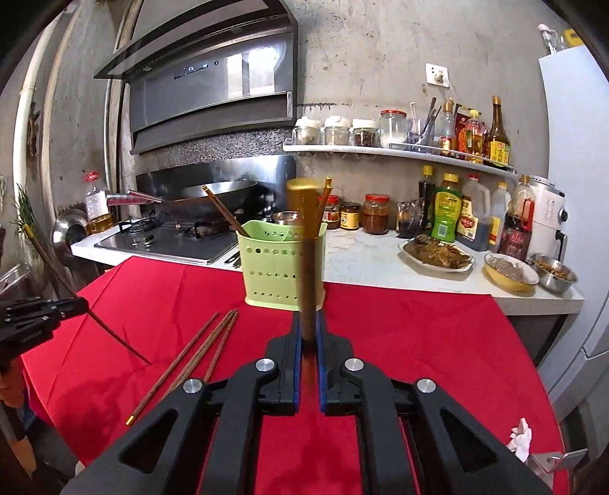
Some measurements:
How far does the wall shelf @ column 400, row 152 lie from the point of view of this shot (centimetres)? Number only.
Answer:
60.2
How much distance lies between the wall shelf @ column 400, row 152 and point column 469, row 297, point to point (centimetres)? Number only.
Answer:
44.5
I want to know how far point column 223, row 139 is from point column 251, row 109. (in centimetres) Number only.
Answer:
18.1
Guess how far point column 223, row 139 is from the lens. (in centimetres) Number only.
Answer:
82.9
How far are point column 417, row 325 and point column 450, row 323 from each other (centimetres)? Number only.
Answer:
6.5
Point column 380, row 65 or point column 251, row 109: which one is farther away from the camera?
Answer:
point column 251, row 109
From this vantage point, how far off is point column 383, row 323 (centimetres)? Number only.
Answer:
36.1
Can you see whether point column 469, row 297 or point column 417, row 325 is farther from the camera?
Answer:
point column 469, row 297
